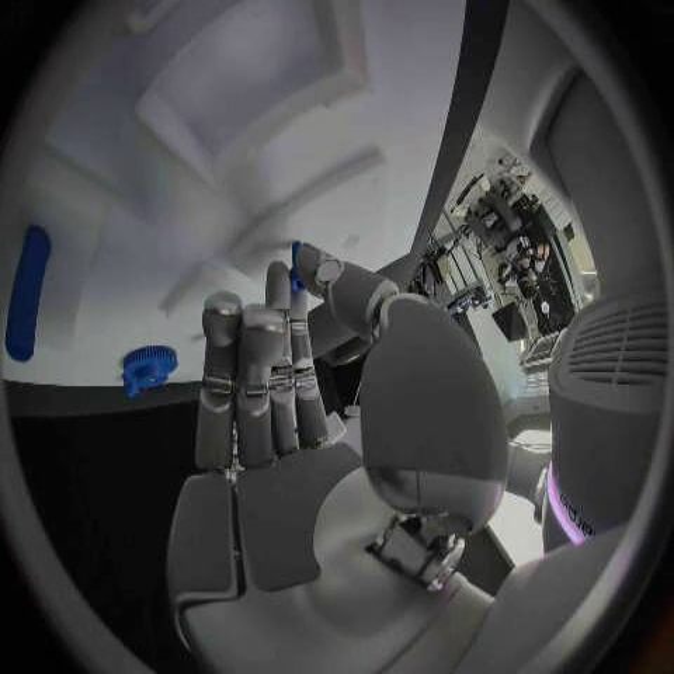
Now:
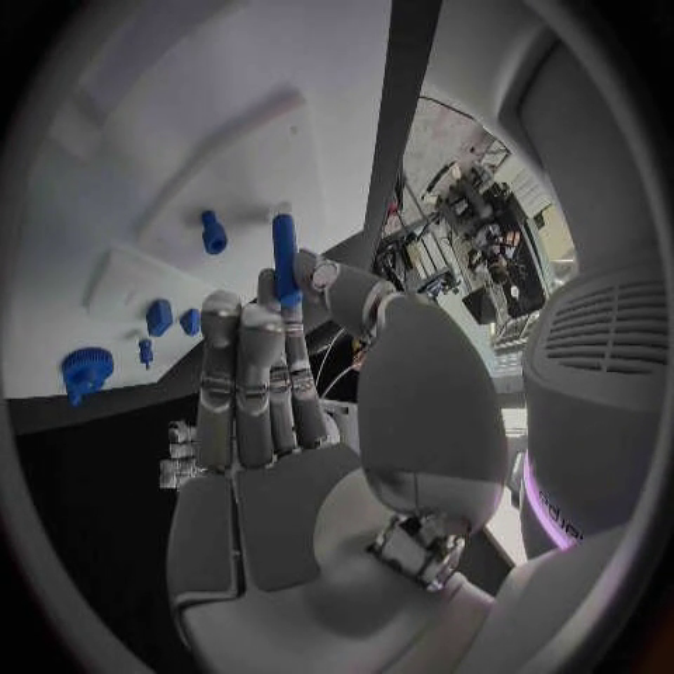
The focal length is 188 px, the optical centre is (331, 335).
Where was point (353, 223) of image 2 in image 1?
[401, 250]
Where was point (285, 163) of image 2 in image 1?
[362, 205]
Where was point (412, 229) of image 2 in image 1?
[442, 243]
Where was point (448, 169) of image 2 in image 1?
[477, 181]
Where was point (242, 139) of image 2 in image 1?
[335, 186]
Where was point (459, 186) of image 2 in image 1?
[488, 198]
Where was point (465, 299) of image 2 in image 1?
[495, 315]
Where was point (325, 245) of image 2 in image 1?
[376, 267]
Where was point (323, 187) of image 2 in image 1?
[385, 222]
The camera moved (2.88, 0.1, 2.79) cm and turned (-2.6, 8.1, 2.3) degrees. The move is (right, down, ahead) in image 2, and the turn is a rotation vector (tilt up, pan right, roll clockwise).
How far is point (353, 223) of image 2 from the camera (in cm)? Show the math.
Same point in image 1: (401, 250)
Lens distortion: too large to triangulate
Estimated depth ≈ 19.9 cm
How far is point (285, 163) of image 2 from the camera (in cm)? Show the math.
Same point in image 1: (362, 205)
Lens distortion: too large to triangulate
Estimated depth ≈ 9.1 cm
